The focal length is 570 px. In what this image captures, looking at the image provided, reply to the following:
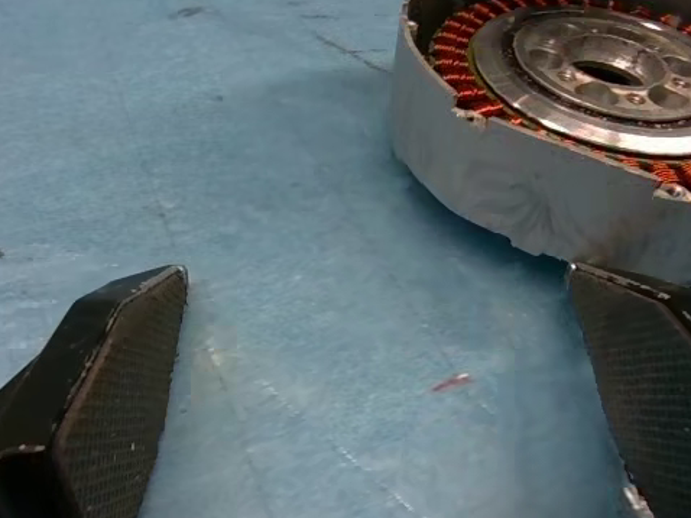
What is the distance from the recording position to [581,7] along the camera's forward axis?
0.455 feet

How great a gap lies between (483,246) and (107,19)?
0.453 ft

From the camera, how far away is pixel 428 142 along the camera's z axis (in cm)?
11.7

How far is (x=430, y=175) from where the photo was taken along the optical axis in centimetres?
11.9

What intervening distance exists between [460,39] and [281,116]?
1.89 inches

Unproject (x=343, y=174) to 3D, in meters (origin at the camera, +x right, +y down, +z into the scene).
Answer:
(-0.001, -0.020, 0.133)

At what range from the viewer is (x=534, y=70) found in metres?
0.120

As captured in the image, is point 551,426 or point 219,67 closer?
point 551,426

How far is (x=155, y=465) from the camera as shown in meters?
0.087

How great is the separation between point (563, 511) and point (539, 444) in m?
0.010

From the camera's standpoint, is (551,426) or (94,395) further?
(551,426)

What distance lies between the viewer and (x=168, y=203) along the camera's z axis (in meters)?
0.122

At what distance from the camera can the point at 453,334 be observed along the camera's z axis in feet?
0.351

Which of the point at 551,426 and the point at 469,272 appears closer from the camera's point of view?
the point at 551,426

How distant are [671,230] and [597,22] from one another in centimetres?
6.2

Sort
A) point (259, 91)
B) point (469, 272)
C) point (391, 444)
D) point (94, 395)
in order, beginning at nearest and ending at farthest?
point (94, 395)
point (391, 444)
point (469, 272)
point (259, 91)

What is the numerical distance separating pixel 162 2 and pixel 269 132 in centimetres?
8.0

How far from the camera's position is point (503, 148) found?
10.2 centimetres

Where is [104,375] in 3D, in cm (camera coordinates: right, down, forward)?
(-3.0, 1.5, 7.1)

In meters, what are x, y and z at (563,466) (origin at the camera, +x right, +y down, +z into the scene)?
(0.034, 0.032, 0.091)

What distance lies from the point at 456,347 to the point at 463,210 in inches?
1.12

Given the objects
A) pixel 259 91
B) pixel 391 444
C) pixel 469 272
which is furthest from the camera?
pixel 259 91

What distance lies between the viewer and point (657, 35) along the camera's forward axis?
130 mm
